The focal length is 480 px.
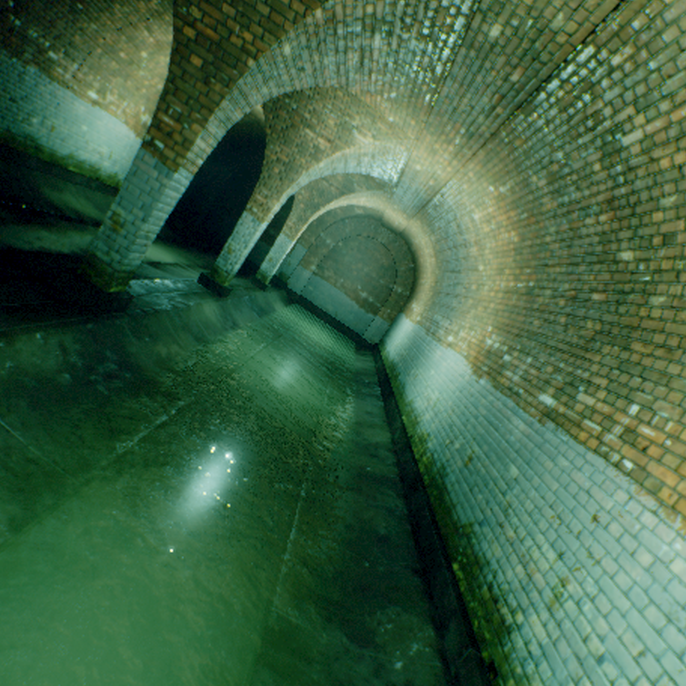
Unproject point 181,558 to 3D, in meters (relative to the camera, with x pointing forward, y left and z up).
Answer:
(3.49, 1.22, -1.63)

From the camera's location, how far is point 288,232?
15138 millimetres

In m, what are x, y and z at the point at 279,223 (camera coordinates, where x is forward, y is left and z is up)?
(20.20, 2.70, 4.92)

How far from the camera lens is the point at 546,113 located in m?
4.96

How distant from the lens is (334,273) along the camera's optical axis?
20405mm

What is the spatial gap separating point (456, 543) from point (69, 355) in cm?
418

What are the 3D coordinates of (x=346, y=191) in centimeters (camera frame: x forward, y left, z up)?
(1419, -8, 434)

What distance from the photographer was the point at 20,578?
2.59 meters

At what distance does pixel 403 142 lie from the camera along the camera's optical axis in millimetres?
8501

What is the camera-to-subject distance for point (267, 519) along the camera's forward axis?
4685mm

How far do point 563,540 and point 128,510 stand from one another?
128 inches

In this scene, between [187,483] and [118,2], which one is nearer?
[187,483]

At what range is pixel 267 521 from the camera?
4662 millimetres

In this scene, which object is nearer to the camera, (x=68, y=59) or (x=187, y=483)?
(x=187, y=483)

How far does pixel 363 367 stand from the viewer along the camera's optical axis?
1519cm

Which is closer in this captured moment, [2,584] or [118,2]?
[2,584]

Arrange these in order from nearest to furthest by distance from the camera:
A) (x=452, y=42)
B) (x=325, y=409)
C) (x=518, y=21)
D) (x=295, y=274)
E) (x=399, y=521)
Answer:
(x=518, y=21), (x=452, y=42), (x=399, y=521), (x=325, y=409), (x=295, y=274)

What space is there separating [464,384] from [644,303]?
142 inches

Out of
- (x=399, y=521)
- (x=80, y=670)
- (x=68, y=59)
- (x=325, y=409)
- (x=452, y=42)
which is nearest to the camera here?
(x=80, y=670)

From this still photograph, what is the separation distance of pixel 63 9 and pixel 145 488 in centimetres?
935

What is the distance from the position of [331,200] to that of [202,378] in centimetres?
941

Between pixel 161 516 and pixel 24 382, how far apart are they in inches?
60.5

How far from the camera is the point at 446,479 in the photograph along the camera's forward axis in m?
5.92
